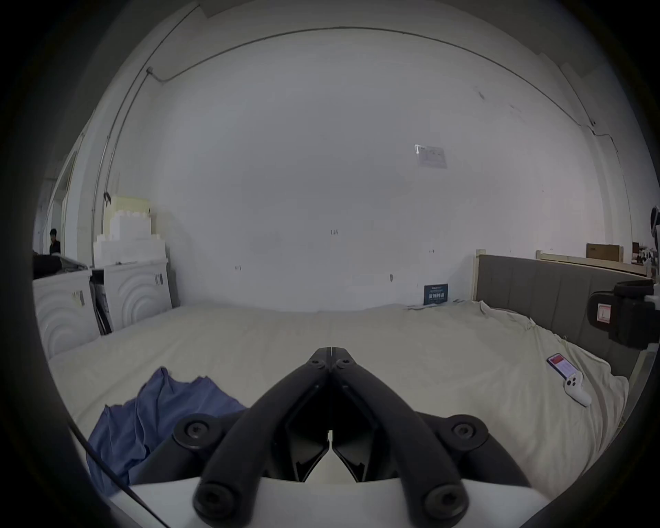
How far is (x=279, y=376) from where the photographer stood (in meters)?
0.487

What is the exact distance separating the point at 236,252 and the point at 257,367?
2.865 feet

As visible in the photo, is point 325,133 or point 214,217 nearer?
point 325,133

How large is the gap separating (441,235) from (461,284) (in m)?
0.368

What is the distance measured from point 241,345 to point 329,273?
25.97 inches

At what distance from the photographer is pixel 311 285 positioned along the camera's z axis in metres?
1.172

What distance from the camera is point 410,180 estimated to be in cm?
108.0

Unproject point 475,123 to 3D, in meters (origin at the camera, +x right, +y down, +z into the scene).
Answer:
(1.146, -1.120, 0.977)

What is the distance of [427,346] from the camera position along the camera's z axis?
0.604 meters

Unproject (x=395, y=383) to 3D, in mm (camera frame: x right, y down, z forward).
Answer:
(174, 321, 447)

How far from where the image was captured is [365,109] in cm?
104.1

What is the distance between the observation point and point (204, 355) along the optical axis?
55.2 cm

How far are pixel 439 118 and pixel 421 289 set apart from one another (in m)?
1.253

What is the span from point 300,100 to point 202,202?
1.018m

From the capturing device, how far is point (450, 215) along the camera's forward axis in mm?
1082

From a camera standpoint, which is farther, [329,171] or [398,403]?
[329,171]

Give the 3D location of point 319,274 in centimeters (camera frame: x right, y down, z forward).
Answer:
(-6.7, 6.1, 116.3)

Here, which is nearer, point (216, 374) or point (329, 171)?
point (216, 374)

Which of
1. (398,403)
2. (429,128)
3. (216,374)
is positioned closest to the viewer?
(398,403)

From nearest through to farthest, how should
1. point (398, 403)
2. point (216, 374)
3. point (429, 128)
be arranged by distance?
point (398, 403)
point (216, 374)
point (429, 128)

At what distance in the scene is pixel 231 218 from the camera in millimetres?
1171

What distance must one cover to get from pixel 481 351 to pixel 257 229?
129.8cm

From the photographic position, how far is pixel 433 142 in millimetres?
1038
